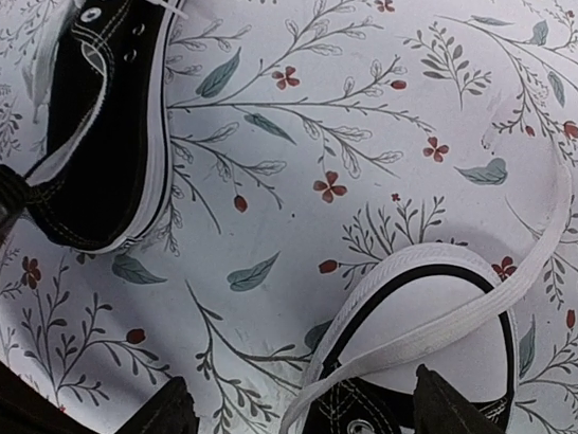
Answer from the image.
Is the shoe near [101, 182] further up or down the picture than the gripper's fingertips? The shoe near [101, 182] is further up in the picture.
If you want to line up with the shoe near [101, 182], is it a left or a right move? I'd say left.
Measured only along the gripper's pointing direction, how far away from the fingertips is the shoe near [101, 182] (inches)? Still 2.3 inches.
